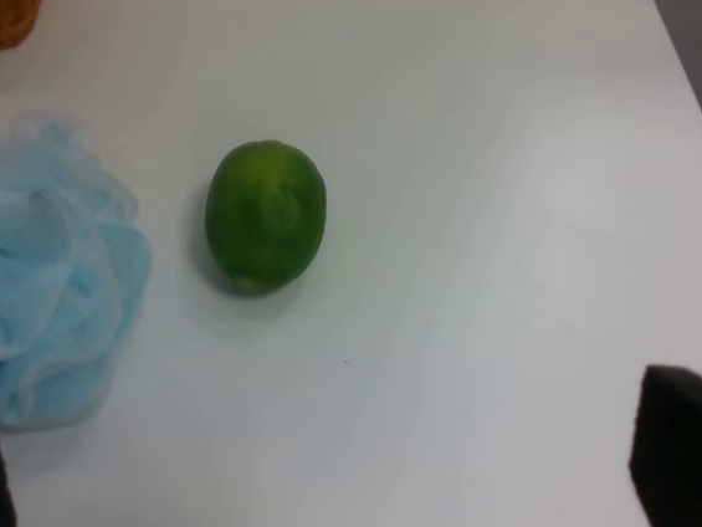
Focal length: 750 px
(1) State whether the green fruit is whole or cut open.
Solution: The green fruit is whole.
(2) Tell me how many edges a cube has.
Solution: A cube has 12 edges.
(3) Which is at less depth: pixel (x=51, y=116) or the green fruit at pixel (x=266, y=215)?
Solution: green fruit at pixel (x=266, y=215)
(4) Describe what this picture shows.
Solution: A green fruit and a light blue mesh puff rest on a white tabletop, with part of a brown object in the top left corner and dark gripper tips at the lower edges.
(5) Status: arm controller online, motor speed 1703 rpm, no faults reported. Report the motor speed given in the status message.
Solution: The motor speed is 1703 rpm.
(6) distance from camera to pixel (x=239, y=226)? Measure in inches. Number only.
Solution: 11.1
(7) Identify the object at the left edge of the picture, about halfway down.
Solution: It is a light blue mesh bath puff.
